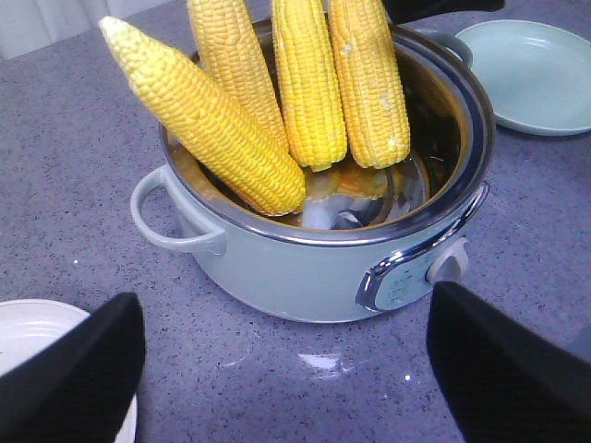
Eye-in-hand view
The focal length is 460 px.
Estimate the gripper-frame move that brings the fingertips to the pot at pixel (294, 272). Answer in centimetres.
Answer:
In the end effector's own frame, reaching the pot at pixel (294, 272) takes a move of 0.7 centimetres right, 7.6 centimetres down and 14.9 centimetres forward.
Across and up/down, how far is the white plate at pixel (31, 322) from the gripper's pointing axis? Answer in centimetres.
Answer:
The alignment correction needed for the white plate at pixel (31, 322) in the end effector's frame is 19.5 centimetres left and 14.8 centimetres down.
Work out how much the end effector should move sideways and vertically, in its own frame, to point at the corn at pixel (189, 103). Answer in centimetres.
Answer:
Aligning the claw with the corn at pixel (189, 103) in the tool frame takes 5.6 centimetres left and 2.4 centimetres up.
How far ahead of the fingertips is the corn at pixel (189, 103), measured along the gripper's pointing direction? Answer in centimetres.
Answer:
Roughly 18.3 centimetres.
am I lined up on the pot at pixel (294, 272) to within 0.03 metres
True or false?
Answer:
false
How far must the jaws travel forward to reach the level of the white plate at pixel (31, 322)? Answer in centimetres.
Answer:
That'd be 19.9 centimetres.
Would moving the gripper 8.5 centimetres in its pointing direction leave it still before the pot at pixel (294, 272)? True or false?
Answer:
true
